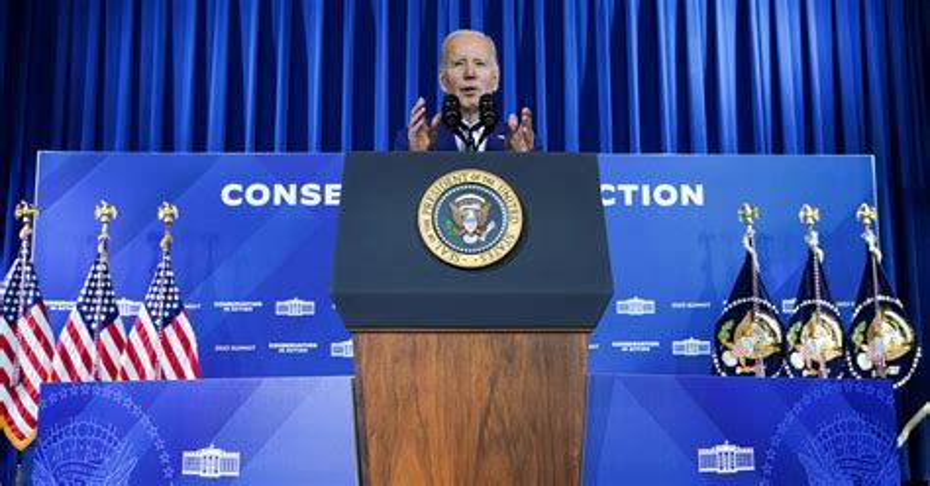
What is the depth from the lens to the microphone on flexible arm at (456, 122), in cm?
527.7
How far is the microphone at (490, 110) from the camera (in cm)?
527.1
